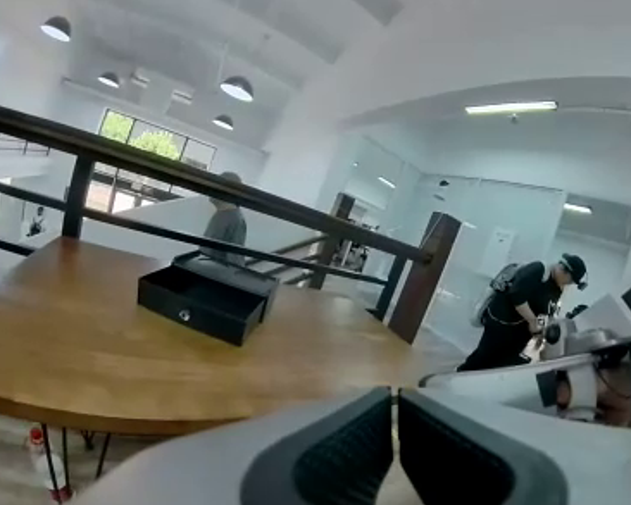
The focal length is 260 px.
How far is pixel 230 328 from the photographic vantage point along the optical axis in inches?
20.12

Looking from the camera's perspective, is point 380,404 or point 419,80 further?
point 419,80

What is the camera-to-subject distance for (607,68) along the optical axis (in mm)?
618

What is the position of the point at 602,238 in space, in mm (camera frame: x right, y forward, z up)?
(5540, 3145, 322)

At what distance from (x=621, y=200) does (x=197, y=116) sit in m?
8.376

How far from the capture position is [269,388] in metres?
0.424

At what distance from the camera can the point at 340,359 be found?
58.3 centimetres

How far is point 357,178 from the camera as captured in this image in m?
4.394

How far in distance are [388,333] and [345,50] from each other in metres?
4.774

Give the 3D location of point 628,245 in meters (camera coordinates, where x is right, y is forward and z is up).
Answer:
(5.721, 2.639, 0.175)

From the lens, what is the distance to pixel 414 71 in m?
2.071

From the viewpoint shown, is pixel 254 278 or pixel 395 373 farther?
pixel 254 278

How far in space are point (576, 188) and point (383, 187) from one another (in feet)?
10.195

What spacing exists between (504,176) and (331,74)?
129.74 inches

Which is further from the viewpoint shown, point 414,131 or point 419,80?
point 414,131

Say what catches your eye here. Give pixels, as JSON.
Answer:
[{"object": "black box", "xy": [206, 299]}, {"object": "railing", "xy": [99, 152]}]

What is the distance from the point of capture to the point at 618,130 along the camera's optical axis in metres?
1.582

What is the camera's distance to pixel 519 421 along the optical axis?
0.054 m
